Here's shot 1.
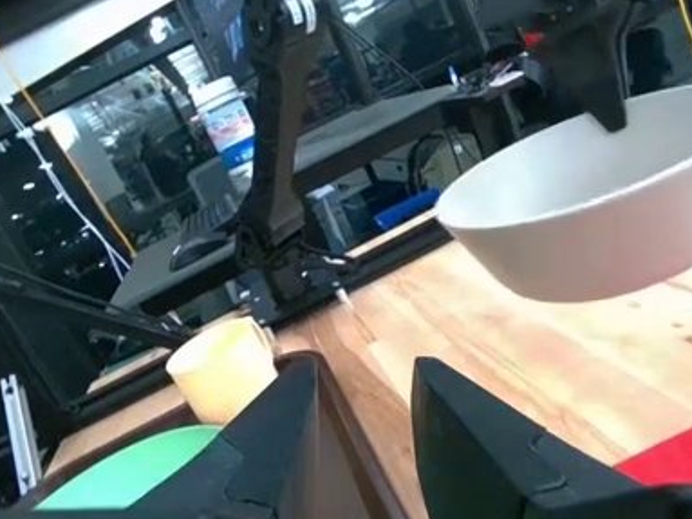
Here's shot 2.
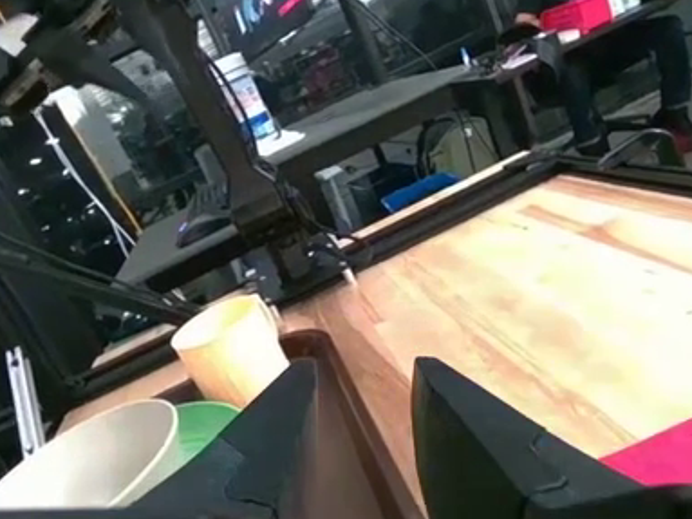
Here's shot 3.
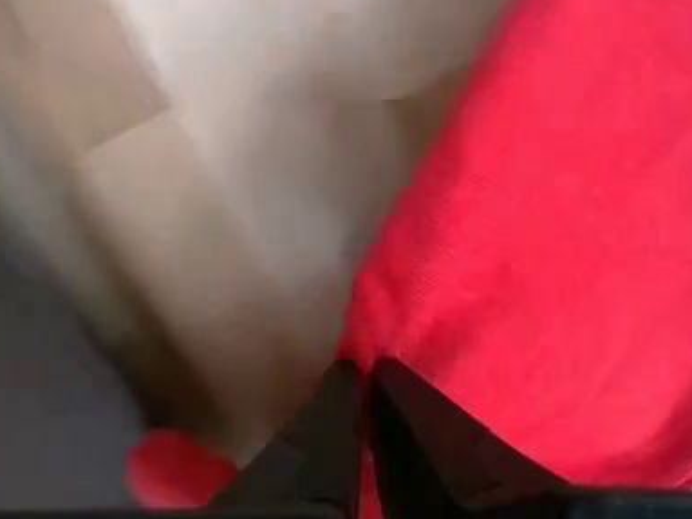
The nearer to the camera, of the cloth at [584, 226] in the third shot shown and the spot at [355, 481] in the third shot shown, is the spot at [355, 481] in the third shot shown.
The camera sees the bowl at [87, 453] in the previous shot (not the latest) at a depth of 0.5 meters.
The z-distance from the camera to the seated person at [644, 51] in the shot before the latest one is 3.0 meters.
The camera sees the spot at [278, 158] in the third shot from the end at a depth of 0.7 meters.
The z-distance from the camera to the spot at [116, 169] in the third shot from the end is 3.5 meters.
